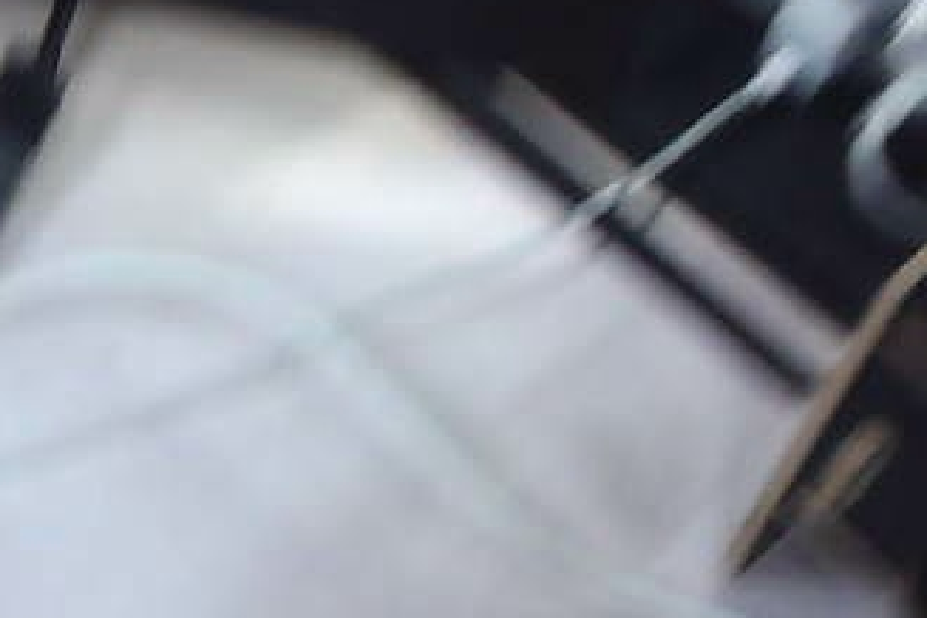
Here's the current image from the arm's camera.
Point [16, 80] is 0.8 inches above the tabletop.
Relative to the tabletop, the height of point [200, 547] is 0.0 inches.
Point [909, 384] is 3.9 inches above the tabletop.
